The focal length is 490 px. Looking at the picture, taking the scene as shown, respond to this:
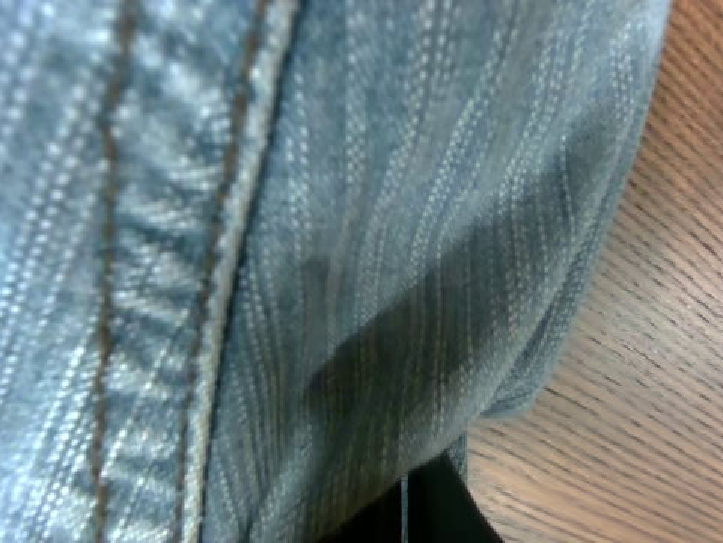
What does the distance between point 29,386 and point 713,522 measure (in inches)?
6.18

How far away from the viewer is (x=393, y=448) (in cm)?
7.8

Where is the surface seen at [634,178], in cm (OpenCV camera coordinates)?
(4.8, -1.6, 8.2)

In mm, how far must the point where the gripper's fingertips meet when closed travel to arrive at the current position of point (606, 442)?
48

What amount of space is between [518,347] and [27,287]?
0.08m

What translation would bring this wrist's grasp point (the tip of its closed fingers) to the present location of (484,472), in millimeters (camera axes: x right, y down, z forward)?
(19, 10, 10)

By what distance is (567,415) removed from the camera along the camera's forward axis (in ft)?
0.33

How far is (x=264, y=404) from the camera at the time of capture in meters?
0.09

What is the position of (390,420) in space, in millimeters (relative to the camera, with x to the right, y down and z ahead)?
(5, 25, 81)

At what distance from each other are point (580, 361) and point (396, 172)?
5.6 centimetres

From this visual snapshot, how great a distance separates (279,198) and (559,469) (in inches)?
3.39

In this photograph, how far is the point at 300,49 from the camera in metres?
0.07

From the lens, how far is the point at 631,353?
0.10 meters

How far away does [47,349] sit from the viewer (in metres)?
0.08

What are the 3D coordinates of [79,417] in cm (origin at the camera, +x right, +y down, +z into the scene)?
(-4.6, 2.4, 8.4)

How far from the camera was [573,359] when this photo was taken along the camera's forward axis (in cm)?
9.6

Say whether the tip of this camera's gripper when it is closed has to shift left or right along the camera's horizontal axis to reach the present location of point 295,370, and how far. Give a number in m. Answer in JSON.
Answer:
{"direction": "left", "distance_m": 0.020}

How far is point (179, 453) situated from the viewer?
0.09 meters

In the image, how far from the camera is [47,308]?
78 mm

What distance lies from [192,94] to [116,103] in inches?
0.40

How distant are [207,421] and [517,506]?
2.85 inches

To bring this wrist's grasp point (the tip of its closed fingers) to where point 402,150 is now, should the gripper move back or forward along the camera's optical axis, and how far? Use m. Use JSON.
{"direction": "back", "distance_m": 0.021}
